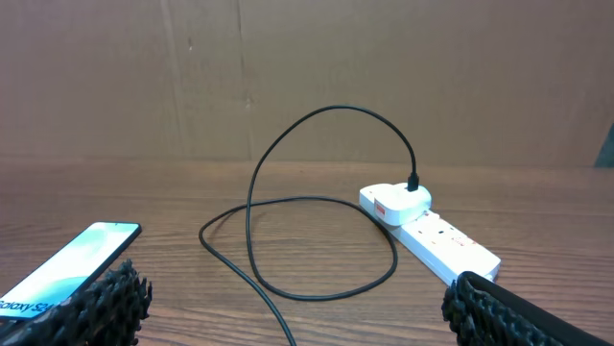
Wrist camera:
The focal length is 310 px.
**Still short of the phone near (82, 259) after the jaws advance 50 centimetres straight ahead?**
no

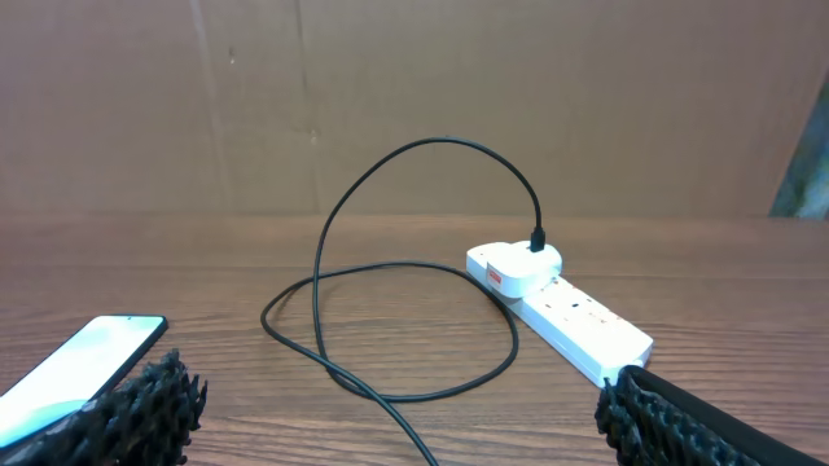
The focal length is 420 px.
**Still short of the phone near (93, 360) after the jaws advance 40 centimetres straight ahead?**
no

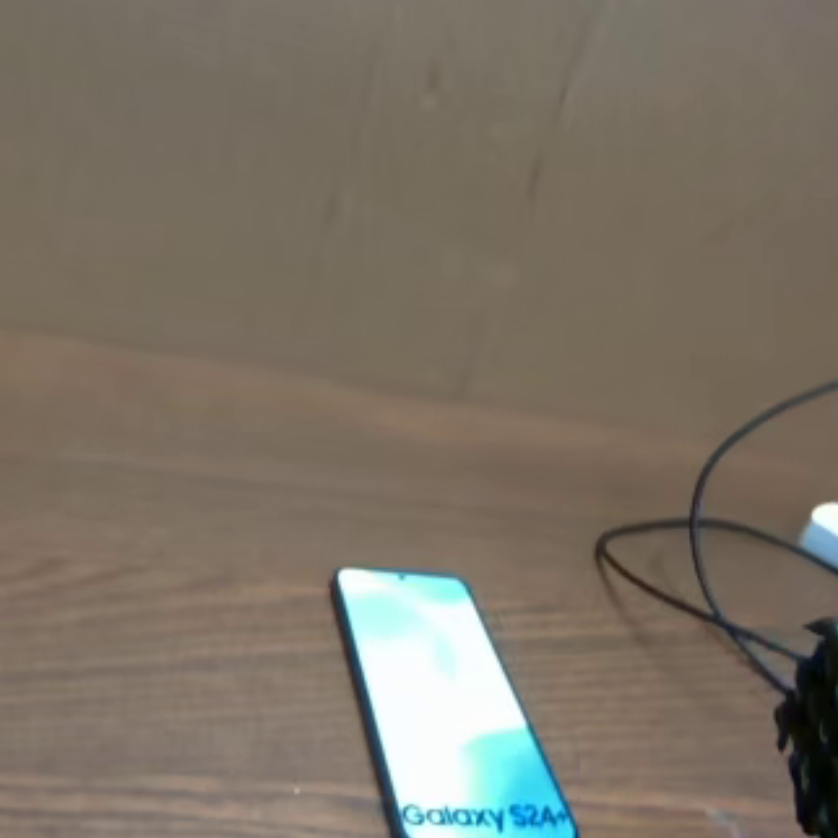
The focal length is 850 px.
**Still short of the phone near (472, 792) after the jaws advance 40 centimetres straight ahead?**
no

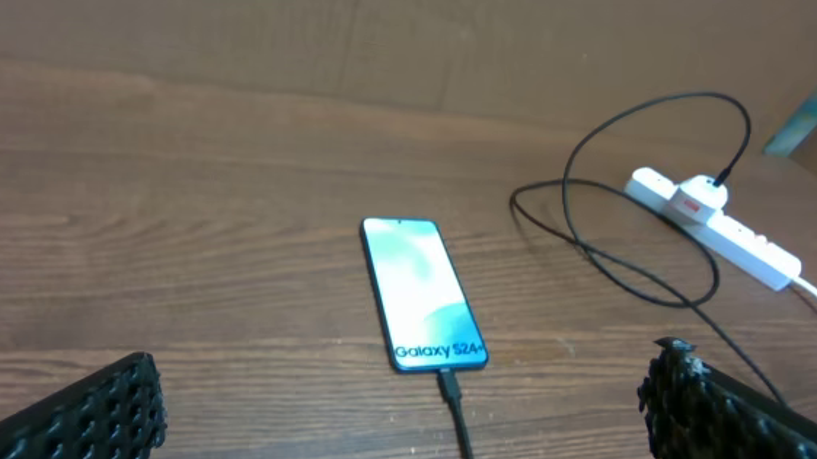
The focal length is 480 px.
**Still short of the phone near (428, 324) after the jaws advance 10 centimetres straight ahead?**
yes

